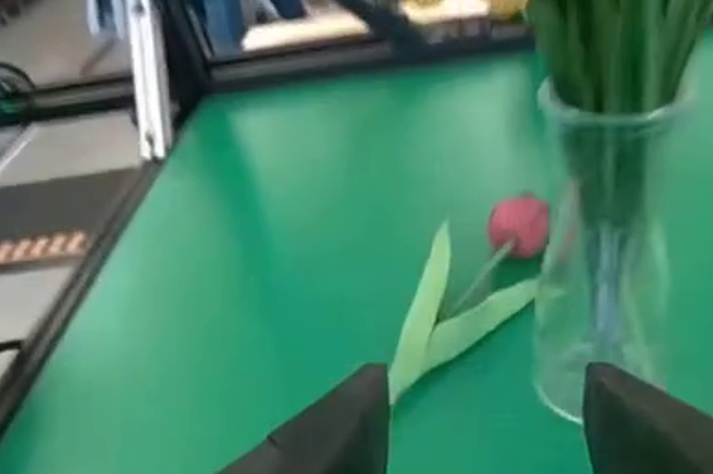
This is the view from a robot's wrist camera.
Question: From the tips of the fingers, how far forward along the approach axis is the red tulip bud?
Answer: The gripper's remaining advance to be level with the red tulip bud is 9.2 inches.

Question: L/R offset to the red tulip bud from the tips?
Answer: With respect to the gripper tips, the lateral displacement of the red tulip bud is 1.6 inches right.

